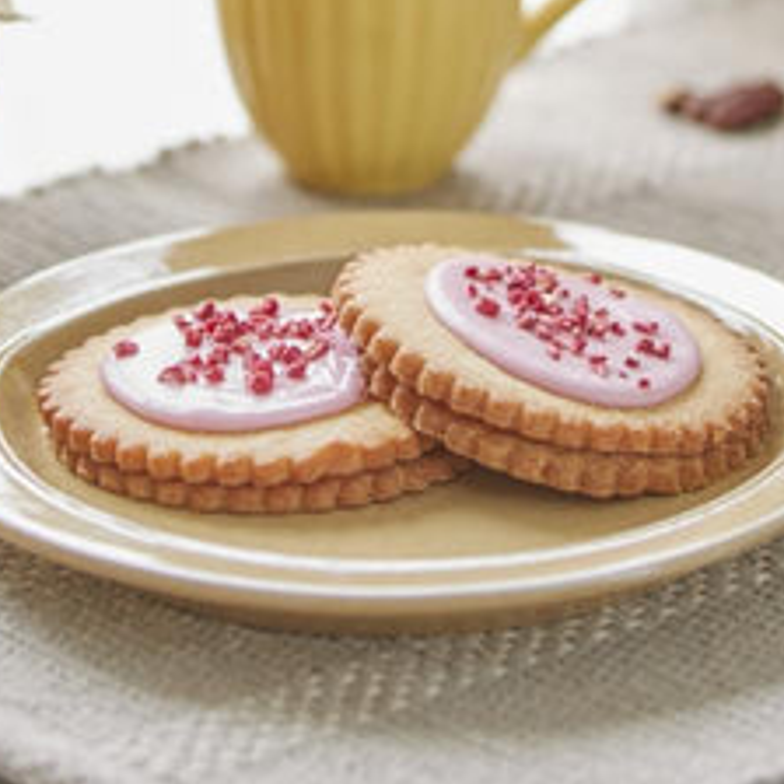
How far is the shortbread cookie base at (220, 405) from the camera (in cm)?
122.2
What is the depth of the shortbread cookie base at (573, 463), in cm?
122.2
